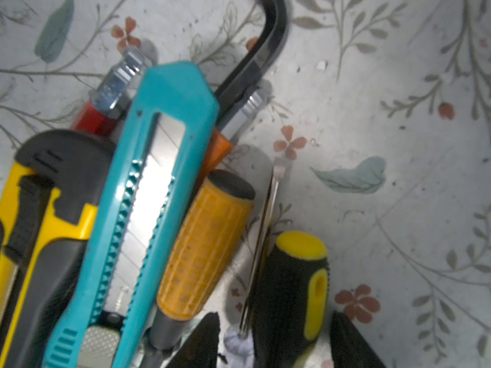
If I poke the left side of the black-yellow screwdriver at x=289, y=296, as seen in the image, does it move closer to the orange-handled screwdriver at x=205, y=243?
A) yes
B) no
B) no
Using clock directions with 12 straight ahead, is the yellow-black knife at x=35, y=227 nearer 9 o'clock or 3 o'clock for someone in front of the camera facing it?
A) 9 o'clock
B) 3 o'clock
B) 3 o'clock
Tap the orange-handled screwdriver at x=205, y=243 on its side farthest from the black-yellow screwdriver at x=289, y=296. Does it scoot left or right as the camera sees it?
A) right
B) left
A) right
